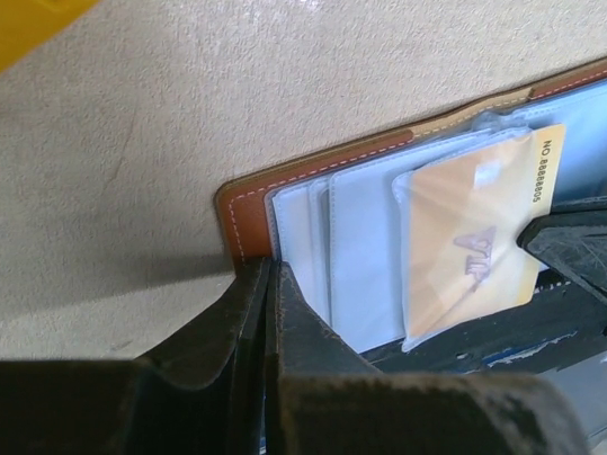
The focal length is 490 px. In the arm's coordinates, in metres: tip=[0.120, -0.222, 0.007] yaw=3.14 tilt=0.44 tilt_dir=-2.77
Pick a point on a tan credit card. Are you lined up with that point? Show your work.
Tan credit card: pixel (481, 193)
Where the gripper would land: (264, 260)
Error right in the image ≈ 0.070 m
Error up in the image ≈ 0.014 m
Image right, in the arm's axes = (cos(yaw), sin(yaw)) = (cos(3.14), sin(3.14)) = (-1.000, 0.002)
Image up, in the arm's axes = (-sin(yaw), cos(yaw)) = (-0.002, -1.000)
Move = error right × image right + error up × image up = 0.070 × (-1.000, 0.002) + 0.014 × (-0.002, -1.000) = (-0.070, -0.014) m
New position = tip + move = (0.120, -0.222) + (-0.070, -0.014) = (0.050, -0.236) m
Distance to move = √((-0.070)² + (-0.014)²) = 0.071 m
Lined up (within 0.02 m)? 0.071 ≥ 0.02, so no
